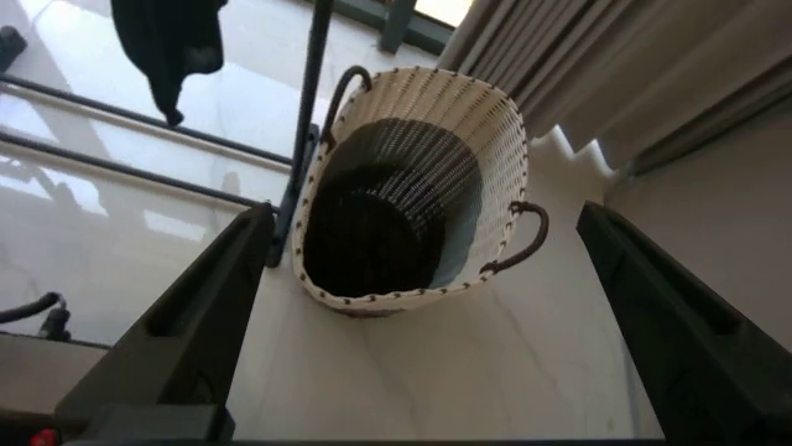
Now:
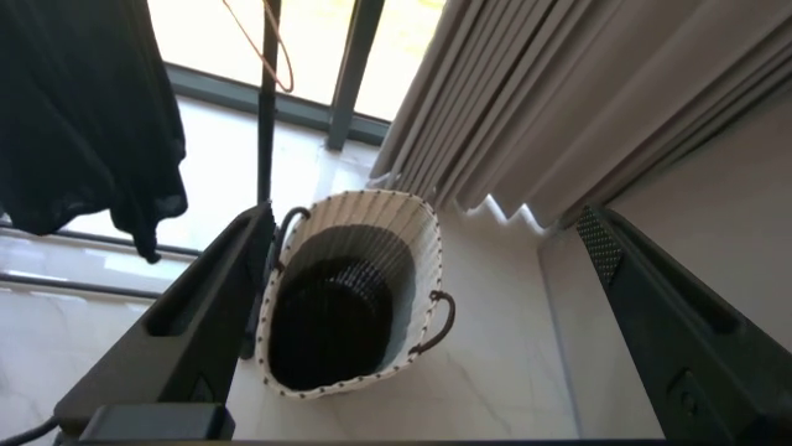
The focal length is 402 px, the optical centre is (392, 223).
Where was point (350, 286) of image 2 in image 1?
[394, 203]
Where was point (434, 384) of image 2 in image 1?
[481, 323]
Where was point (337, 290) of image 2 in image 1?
[378, 205]
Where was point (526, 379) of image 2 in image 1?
[580, 331]
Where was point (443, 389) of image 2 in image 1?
[490, 329]
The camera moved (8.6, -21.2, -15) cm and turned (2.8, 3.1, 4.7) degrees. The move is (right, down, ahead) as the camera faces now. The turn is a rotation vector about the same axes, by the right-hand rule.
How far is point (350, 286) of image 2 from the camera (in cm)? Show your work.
In image 1: (394, 203)
Lens distortion: small
Corrected for the turn = (394, 203) rotated by (-2.8, -3.1, -4.7) degrees = (371, 223)
Parallax in y = 223 - 286 = -63 px
Pixels from centre = 223 - 223 = 0 px
Depth = (focal length × move down - pixels from centre × move ahead) / parallax = (402 × (-21.2) - 0 × (-15)) / (-63) = (-8522.4 - 0) / (-63) = -8522.4 / (-63) = 135.3 cm
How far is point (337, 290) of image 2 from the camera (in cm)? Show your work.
In image 1: (378, 205)
Lens distortion: small
Corrected for the turn = (378, 205) rotated by (-2.8, -3.1, -4.7) degrees = (356, 227)
Parallax in y = 227 - 290 = -63 px
Pixels from centre = 227 - 223 = 4 px
Depth = (focal length × move down - pixels from centre × move ahead) / parallax = (402 × (-21.2) - 4 × (-15)) / (-63) = (-8522.4 - (-60)) / (-63) = -8462.4 / (-63) = 134.3 cm
